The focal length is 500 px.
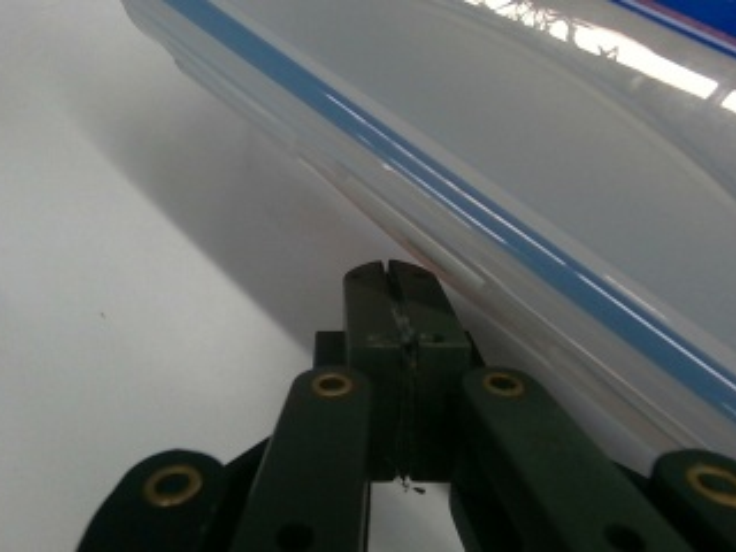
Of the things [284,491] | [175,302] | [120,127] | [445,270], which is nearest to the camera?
[284,491]

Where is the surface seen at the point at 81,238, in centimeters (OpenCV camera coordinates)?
(-8.0, -1.1, 13.5)

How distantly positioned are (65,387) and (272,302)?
0.176ft

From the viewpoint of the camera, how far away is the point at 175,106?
0.16 m

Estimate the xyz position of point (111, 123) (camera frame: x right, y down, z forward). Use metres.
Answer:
(-0.081, -0.049, 0.154)

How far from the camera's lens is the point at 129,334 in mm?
124

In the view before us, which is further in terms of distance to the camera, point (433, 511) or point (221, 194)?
point (221, 194)

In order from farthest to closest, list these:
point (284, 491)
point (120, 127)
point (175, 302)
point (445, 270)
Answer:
point (120, 127) > point (175, 302) > point (445, 270) > point (284, 491)

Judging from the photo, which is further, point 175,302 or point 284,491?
point 175,302

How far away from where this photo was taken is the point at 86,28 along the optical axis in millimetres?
173

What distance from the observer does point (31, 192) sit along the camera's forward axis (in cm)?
14.1

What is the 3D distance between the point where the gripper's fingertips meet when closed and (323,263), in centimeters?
3.0

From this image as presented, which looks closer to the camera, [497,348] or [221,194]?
[497,348]

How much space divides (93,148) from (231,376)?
87mm

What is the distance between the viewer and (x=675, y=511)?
5.8 cm

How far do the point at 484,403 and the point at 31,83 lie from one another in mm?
177

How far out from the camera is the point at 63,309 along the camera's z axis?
0.13 m

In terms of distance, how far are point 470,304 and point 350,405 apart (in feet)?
0.16

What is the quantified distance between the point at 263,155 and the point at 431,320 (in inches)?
3.60

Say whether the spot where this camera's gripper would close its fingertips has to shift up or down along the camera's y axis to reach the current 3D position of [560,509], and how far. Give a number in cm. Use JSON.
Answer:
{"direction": "down", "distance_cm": 1.8}

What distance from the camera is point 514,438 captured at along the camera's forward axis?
0.205ft

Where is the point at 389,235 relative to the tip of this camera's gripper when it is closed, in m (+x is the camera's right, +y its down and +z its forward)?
(0.002, -0.017, 0.022)

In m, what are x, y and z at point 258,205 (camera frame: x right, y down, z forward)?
(-0.032, -0.020, 0.143)

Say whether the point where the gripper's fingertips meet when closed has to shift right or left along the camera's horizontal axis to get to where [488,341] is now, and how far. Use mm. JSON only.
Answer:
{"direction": "right", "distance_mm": 21}

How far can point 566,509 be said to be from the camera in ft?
0.17

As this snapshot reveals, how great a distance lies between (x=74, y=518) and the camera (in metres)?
0.10
